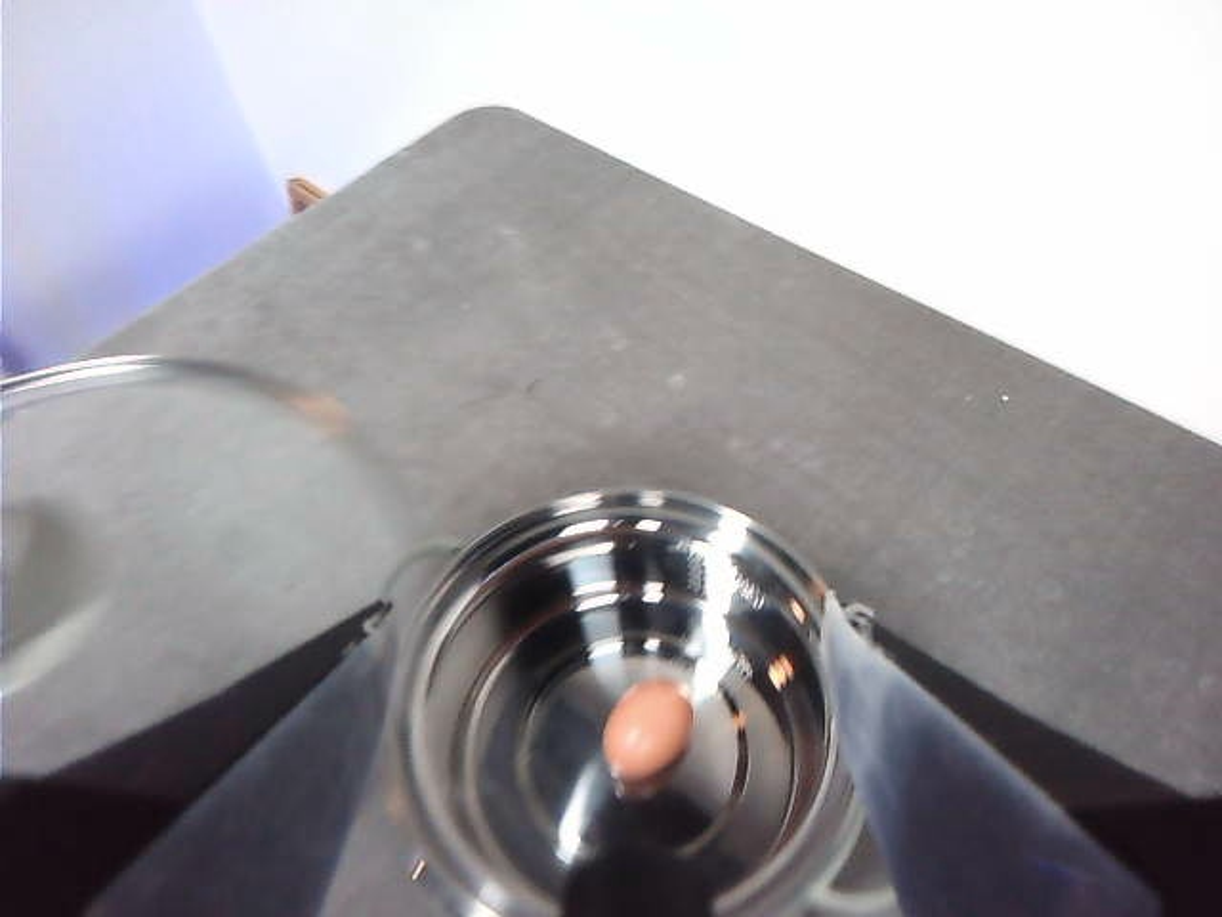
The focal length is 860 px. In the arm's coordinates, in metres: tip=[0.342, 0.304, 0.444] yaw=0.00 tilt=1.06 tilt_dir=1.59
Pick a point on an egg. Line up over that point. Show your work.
Egg: at (646, 734)
Where the gripper would land: below the image
Gap right in the image ≈ 0.006 m
Gap up in the image ≈ 0.108 m
Image right, in the arm's axes = (cos(yaw), sin(yaw)) = (cos(0.00), sin(0.00)) = (1.000, 0.000)
Image up, in the arm's axes = (-sin(yaw), cos(yaw)) = (0.000, 1.000)
Move = gap right × image right + gap up × image up = 0.006 × (1.000, 0.000) + 0.108 × (0.000, 1.000) = (0.006, 0.108) m
Goal = tip + move = (0.342, 0.304) + (0.006, 0.108) = (0.348, 0.412) m
Distance to move = √(0.006² + 0.108²) = 0.108 m
Lined up before the move (within 0.02 m)? 0.108 ≥ 0.02, so no
